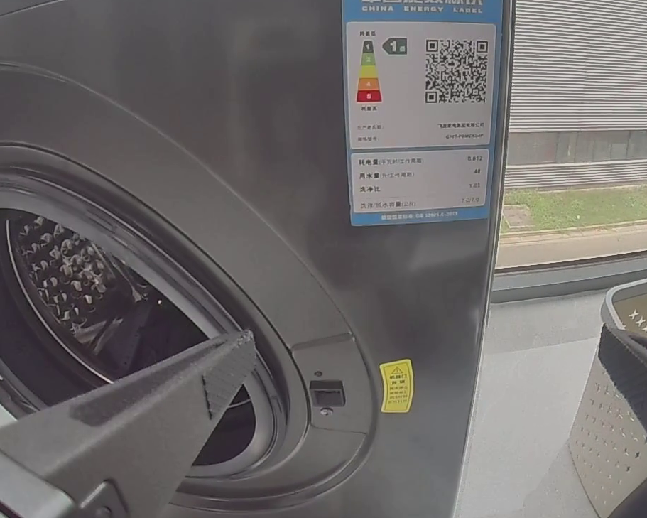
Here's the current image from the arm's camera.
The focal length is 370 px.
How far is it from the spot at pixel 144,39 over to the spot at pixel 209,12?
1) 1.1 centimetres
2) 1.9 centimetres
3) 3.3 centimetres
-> 3)
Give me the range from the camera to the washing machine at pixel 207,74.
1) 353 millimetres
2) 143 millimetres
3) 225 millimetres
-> 2)
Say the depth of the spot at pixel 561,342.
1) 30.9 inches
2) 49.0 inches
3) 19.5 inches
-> 1)
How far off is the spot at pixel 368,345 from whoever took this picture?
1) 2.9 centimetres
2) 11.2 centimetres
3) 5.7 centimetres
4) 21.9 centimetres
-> 4)
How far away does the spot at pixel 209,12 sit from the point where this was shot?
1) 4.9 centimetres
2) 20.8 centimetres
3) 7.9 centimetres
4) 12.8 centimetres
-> 4)
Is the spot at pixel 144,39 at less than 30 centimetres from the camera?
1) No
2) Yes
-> 2)
